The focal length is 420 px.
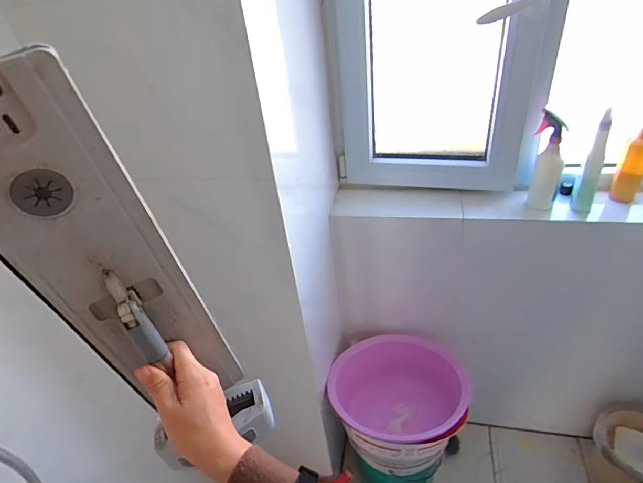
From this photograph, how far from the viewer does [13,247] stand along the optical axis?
334mm

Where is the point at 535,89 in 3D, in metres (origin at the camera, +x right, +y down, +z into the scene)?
(0.481, -0.342, 0.945)

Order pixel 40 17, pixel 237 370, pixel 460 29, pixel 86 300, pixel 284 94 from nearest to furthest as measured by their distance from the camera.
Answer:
pixel 86 300 → pixel 237 370 → pixel 40 17 → pixel 460 29 → pixel 284 94

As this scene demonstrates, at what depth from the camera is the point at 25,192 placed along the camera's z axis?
0.313 m

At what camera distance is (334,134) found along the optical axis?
117.9 centimetres

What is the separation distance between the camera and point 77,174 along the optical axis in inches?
12.85

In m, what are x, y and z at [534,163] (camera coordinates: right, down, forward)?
(0.522, -0.191, 1.027)

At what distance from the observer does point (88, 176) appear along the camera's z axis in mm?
331

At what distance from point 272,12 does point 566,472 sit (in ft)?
5.508

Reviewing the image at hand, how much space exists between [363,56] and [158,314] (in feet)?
2.704

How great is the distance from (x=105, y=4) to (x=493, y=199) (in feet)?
3.168

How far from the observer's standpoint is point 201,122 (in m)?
0.704

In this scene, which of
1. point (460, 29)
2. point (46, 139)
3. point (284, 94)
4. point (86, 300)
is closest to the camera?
point (46, 139)

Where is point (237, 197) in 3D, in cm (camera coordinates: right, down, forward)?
(-15.3, -8.0, 76.5)

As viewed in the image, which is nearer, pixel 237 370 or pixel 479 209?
pixel 237 370

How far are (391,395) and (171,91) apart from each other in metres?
1.020

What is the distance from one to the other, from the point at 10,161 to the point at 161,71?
41.4 centimetres

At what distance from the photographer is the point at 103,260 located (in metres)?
0.377

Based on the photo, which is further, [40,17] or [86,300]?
[40,17]

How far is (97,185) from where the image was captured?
33.8 cm

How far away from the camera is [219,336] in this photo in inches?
20.17

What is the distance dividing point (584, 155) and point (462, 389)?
69.1cm

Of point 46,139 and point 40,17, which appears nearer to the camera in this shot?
point 46,139
